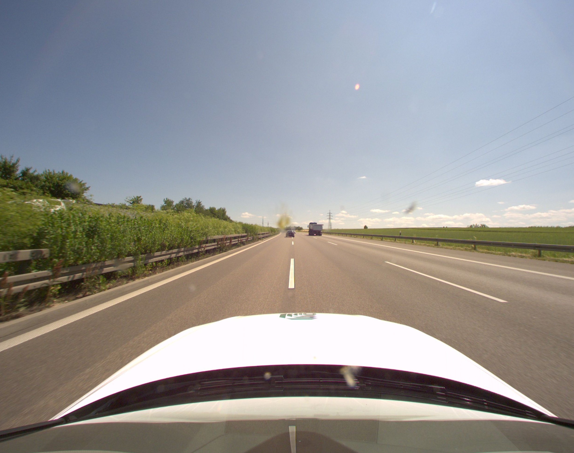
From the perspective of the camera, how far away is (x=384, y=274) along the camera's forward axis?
24.8 ft

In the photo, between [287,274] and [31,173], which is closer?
[287,274]

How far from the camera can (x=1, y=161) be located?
2666cm

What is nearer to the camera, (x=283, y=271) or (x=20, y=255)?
(x=20, y=255)

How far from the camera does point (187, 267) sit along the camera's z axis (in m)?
9.38

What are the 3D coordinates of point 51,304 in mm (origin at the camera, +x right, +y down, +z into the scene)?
(-4617, 1517, 4573)

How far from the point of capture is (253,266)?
986cm

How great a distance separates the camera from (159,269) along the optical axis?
848 centimetres

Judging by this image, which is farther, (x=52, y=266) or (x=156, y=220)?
(x=156, y=220)

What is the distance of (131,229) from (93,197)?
63.8 inches

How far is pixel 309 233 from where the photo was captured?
218 ft

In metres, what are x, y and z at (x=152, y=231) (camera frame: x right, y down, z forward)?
(-4.70, 0.17, 8.03)

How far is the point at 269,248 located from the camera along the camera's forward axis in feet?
63.9

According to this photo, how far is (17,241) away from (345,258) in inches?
444

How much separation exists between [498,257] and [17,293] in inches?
687

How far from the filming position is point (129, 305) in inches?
192

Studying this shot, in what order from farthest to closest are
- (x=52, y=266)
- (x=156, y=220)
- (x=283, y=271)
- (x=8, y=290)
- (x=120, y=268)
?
(x=156, y=220) → (x=283, y=271) → (x=120, y=268) → (x=52, y=266) → (x=8, y=290)

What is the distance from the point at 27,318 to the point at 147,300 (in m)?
1.77

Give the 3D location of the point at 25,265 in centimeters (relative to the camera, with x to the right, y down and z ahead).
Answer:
(-519, 76, 466)

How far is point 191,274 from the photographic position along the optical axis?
27.5 ft

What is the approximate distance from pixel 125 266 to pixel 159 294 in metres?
1.91

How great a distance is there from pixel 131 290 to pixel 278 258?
7241 mm

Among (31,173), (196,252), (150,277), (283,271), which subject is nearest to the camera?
(150,277)
